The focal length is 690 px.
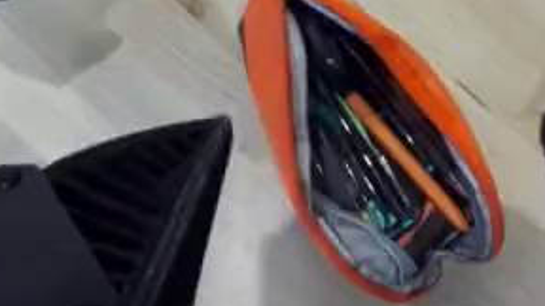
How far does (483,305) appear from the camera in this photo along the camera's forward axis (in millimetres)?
450

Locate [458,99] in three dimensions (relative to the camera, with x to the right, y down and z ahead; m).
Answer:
(0.129, -0.037, 0.469)

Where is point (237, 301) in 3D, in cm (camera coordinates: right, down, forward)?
(-2.0, 9.4, 46.5)

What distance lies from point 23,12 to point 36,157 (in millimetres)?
103

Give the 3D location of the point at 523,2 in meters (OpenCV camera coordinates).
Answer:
(0.180, -0.108, 0.472)

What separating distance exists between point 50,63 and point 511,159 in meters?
0.32

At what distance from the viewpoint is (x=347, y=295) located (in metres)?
0.46

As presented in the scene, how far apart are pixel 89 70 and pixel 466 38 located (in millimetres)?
262

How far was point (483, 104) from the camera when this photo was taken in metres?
0.47

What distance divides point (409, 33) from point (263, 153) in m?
0.13

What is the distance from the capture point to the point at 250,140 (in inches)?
18.80

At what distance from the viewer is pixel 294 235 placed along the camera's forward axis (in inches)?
18.39

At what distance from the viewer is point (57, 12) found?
1.646ft

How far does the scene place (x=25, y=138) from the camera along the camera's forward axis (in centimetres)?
49.2

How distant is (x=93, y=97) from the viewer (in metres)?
0.49

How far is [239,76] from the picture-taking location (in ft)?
1.59
